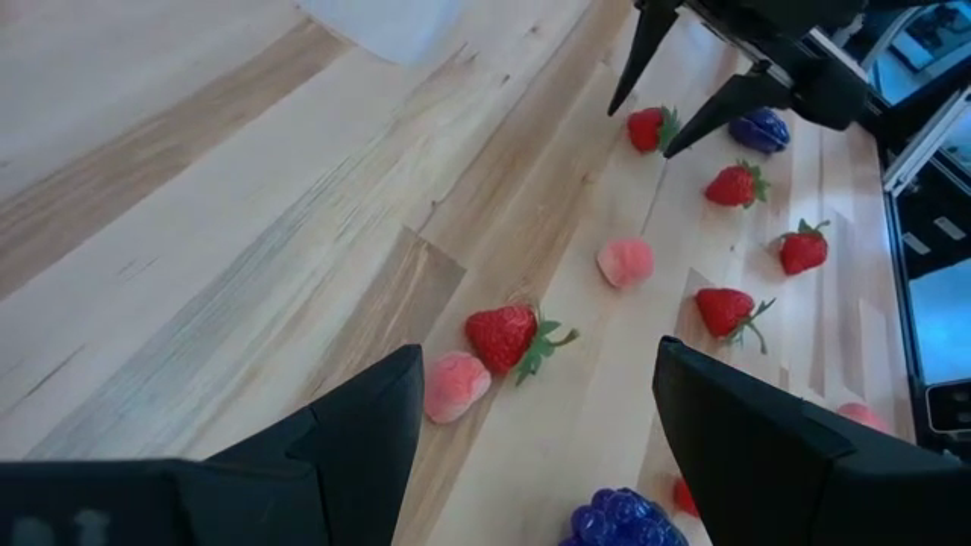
### How far is the strawberry at 509,334 from the end effector fingertips (cm)? Just the number.
11.8

